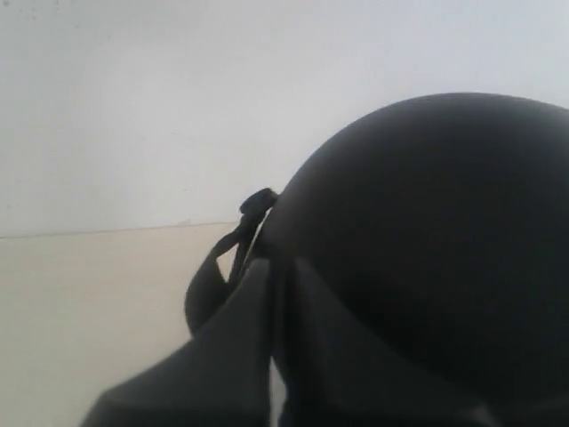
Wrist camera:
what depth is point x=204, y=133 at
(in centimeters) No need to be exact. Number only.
57
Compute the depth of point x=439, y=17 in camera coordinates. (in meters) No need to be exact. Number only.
0.58
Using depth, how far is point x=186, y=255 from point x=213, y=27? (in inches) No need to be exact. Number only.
12
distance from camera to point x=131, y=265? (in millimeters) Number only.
574
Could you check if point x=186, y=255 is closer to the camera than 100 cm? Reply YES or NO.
YES
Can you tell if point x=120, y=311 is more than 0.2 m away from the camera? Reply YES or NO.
YES
